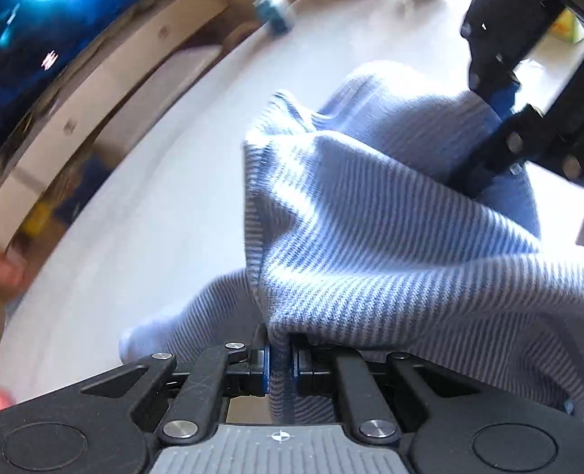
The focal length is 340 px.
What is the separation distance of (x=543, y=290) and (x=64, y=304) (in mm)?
439

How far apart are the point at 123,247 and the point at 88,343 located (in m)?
0.11

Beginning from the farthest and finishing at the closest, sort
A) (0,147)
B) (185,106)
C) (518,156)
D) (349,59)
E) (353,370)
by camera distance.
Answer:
(0,147), (185,106), (349,59), (518,156), (353,370)

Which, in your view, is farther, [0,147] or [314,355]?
[0,147]

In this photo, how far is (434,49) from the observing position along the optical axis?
0.27 metres

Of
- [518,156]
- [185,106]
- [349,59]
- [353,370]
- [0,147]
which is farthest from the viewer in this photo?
[0,147]

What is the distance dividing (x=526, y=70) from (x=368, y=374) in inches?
11.58

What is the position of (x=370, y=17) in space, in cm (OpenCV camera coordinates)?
(9.8, -26.9, 33.9)

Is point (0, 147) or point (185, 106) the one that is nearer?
point (185, 106)

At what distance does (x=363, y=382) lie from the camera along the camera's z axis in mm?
79

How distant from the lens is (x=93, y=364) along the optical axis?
10.49 inches

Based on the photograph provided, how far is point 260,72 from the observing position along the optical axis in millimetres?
370

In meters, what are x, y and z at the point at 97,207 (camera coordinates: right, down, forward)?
(-0.260, -0.042, 0.397)

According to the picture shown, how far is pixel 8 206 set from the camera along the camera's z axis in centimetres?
119.3

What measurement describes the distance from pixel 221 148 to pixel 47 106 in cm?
162.2

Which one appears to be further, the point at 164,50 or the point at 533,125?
the point at 164,50

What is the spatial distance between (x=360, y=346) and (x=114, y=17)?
1936mm

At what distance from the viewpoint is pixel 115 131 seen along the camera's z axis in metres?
0.91

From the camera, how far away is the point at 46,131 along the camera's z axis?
1176 mm

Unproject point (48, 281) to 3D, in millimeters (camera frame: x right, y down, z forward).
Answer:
(-339, 58, 376)

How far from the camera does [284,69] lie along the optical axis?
1.150 feet

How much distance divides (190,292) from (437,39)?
13.21 inches

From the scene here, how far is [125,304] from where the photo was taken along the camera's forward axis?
0.28m
